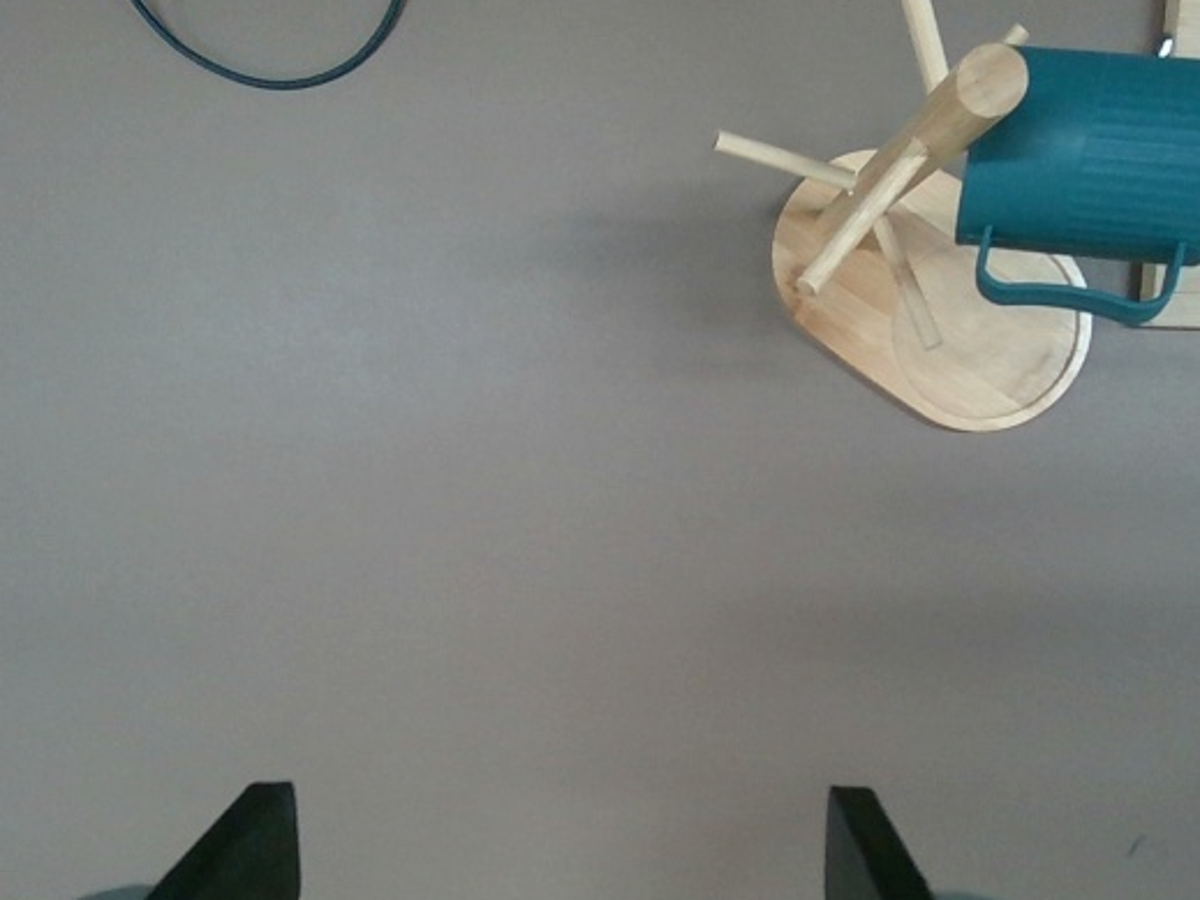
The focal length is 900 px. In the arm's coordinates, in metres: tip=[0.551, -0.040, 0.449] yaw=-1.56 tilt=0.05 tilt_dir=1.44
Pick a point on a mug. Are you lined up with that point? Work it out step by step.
Mug: pixel (1122, 156)
Spot straight below the gripper: (639, 537)
Error right in the image ≈ 0.190 m
Error up in the image ≈ 0.172 m
Image right, in the arm's axes = (cos(yaw), sin(yaw)) = (cos(-1.56), sin(-1.56)) = (0.011, -1.000)
Image up, in the arm's axes = (-sin(yaw), cos(yaw)) = (1.000, 0.011)
Move = error right × image right + error up × image up = 0.190 × (0.011, -1.000) + 0.172 × (1.000, 0.011) = (0.174, -0.188) m
New position = tip + move = (0.551, -0.040) + (0.174, -0.188) = (0.725, -0.228) m
Length of the move = √(0.174² + (-0.188)²) = 0.256 m
Lined up (within 0.02 m)? 0.256 ≥ 0.02, so no
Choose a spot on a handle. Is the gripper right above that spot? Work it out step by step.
Handle: pixel (1127, 311)
Spot straight below the gripper: (639, 537)
Error right in the image ≈ 0.216 m
Error up in the image ≈ 0.122 m
Image right, in the arm's axes = (cos(yaw), sin(yaw)) = (cos(-1.56), sin(-1.56)) = (0.011, -1.000)
Image up, in the arm's axes = (-sin(yaw), cos(yaw)) = (1.000, 0.011)
Move = error right × image right + error up × image up = 0.216 × (0.011, -1.000) + 0.122 × (1.000, 0.011) = (0.124, -0.215) m
New position = tip + move = (0.551, -0.040) + (0.124, -0.215) = (0.675, -0.255) m
Length of the move = √(0.124² + (-0.215)²) = 0.248 m
Lined up (within 0.02 m)? 0.248 ≥ 0.02, so no
